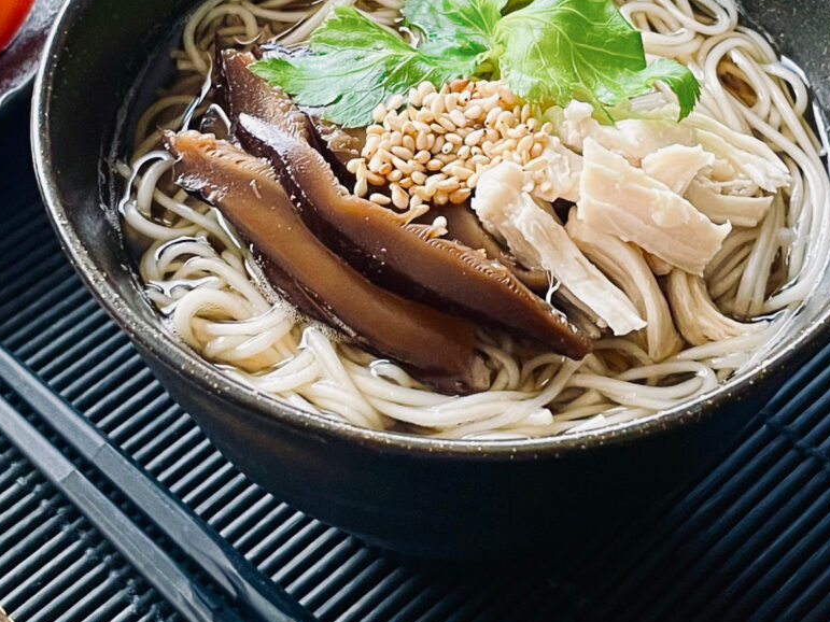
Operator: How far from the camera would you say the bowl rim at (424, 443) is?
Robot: Roughly 321 mm.
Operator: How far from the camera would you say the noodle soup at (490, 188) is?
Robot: Roughly 377 mm.
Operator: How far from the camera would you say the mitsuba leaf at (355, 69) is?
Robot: Roughly 403 mm.
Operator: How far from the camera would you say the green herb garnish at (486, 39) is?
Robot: Roughly 404 mm.
